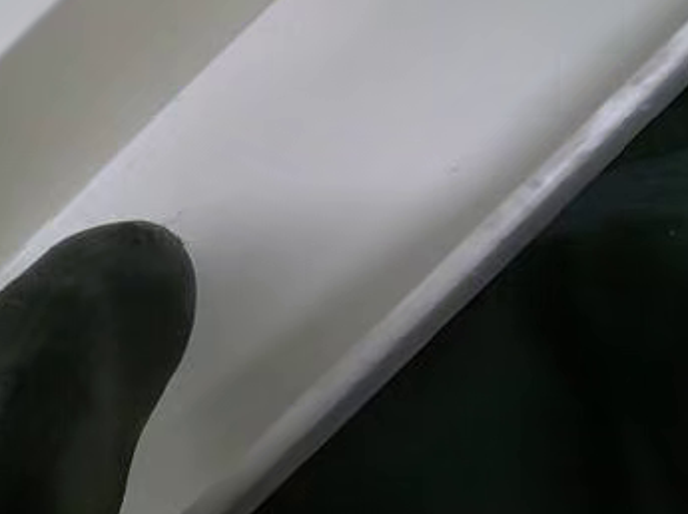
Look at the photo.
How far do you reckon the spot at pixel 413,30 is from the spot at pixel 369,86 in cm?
1.1 cm
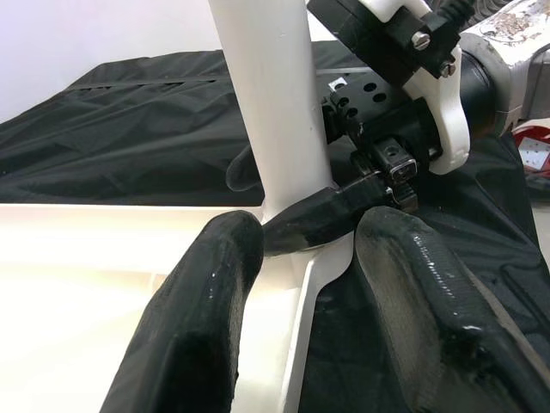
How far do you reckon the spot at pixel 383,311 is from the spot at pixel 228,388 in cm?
4.3 cm
